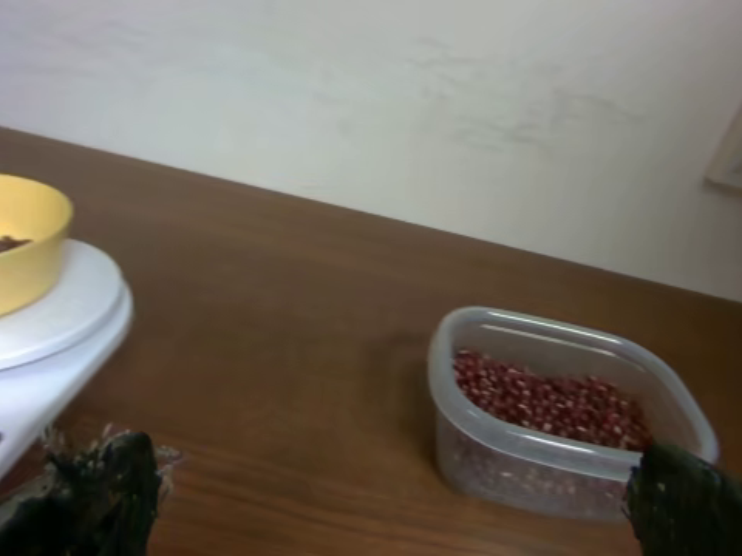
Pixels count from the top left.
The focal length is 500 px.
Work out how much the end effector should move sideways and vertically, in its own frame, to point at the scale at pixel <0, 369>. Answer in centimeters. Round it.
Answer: 21 cm to the left, 8 cm down
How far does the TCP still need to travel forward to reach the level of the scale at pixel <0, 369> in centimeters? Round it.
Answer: 15 cm
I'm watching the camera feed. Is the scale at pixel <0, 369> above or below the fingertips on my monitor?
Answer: above
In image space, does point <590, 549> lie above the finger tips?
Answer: no
